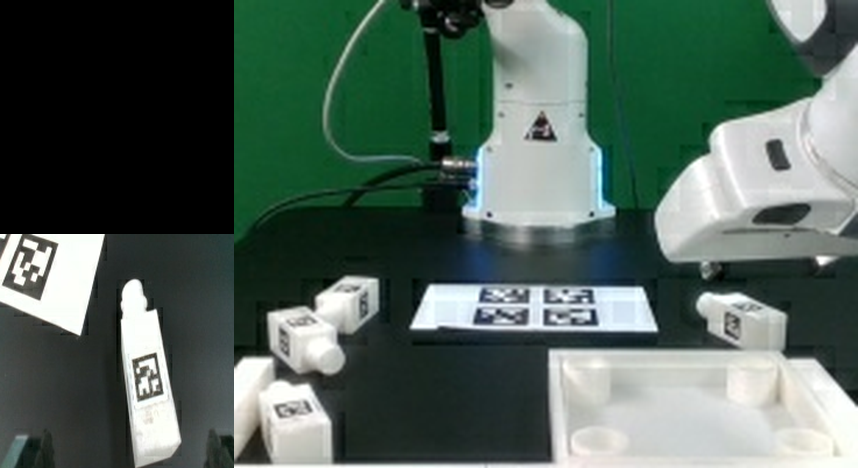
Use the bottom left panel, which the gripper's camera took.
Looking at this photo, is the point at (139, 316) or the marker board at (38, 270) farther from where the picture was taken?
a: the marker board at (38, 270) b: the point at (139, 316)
a

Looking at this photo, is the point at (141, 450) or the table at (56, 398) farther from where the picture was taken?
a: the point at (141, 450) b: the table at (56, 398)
b

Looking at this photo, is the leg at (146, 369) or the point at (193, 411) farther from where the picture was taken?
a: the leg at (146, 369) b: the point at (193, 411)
b

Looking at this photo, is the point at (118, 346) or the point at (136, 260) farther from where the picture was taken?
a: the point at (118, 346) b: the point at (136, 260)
b

